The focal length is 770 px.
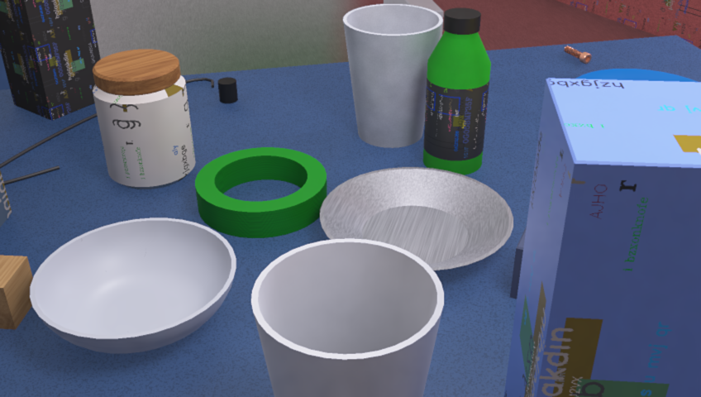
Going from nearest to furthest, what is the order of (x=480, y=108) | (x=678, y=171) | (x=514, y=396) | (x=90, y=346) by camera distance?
(x=678, y=171) < (x=514, y=396) < (x=90, y=346) < (x=480, y=108)

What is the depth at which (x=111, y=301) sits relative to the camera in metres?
0.52

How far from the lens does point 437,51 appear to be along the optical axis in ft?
2.09

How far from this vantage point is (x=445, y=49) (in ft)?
2.07

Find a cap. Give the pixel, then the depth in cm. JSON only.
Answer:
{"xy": [227, 90], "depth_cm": 80.5}

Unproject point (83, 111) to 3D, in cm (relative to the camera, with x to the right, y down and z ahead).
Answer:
(-27.7, -9.1, 79.9)

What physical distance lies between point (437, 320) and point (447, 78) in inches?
13.09

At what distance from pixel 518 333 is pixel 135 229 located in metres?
0.30

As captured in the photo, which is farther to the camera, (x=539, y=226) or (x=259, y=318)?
(x=259, y=318)

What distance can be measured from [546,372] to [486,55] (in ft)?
1.27

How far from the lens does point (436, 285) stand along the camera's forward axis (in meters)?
0.36

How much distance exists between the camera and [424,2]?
8.318ft

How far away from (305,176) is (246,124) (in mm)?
152

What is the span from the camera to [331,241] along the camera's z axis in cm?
39.3

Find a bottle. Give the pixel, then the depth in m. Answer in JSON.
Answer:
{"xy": [456, 95], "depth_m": 0.638}

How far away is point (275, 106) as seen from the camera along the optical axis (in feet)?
2.65

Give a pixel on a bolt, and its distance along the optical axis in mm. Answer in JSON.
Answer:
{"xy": [579, 55], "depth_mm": 906}

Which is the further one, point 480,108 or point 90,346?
point 480,108

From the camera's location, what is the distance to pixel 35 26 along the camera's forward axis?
2.402 feet

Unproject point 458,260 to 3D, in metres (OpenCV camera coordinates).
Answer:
(0.077, 0.044, 0.546)
